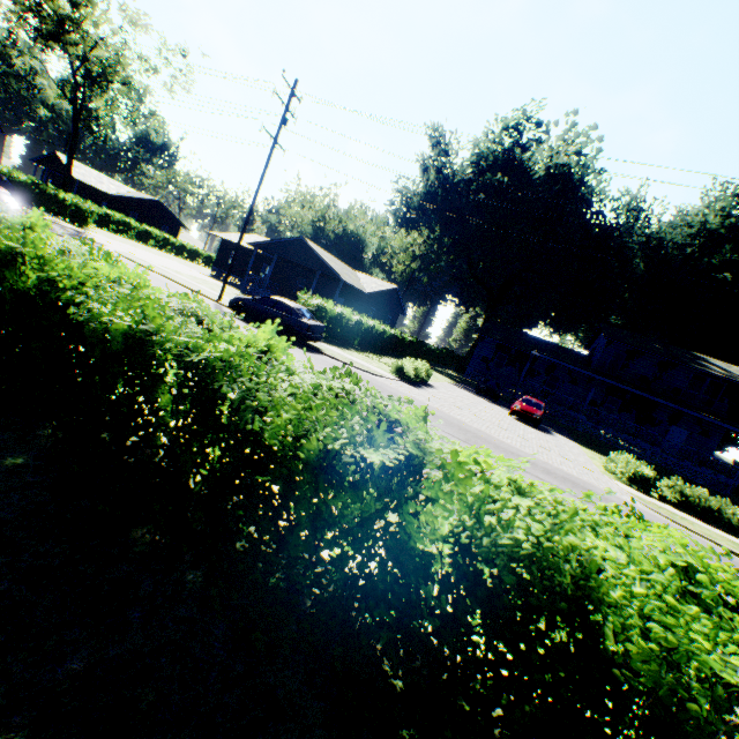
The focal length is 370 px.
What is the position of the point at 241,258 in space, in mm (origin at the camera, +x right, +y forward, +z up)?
(-14471, 41906, 12637)

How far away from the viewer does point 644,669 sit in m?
1.54

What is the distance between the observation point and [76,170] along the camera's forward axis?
47500 mm

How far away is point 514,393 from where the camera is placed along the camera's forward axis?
1202 inches

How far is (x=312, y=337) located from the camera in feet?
56.9

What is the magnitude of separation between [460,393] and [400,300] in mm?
19248

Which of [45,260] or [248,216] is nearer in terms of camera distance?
[45,260]

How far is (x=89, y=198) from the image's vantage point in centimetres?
5356

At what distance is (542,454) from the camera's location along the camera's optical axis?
48.1 ft

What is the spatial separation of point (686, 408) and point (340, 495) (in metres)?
32.7

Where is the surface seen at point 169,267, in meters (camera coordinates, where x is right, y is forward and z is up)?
(-16.24, 29.95, 8.28)

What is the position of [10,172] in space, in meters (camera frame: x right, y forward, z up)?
(-34.78, 35.84, 19.10)

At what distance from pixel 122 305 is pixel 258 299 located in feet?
50.4

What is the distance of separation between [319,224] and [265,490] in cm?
6716

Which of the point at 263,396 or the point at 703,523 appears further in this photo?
the point at 703,523

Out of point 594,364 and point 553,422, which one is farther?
point 553,422

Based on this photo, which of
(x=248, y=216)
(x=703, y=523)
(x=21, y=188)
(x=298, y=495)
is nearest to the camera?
(x=298, y=495)

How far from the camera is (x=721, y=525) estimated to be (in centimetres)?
1412

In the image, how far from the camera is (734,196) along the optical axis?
4478 cm

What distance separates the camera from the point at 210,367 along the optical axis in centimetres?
278

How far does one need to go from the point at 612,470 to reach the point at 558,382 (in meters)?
18.4

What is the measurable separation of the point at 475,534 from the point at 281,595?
1.42 m

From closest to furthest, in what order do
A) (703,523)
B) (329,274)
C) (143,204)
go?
(703,523) < (329,274) < (143,204)
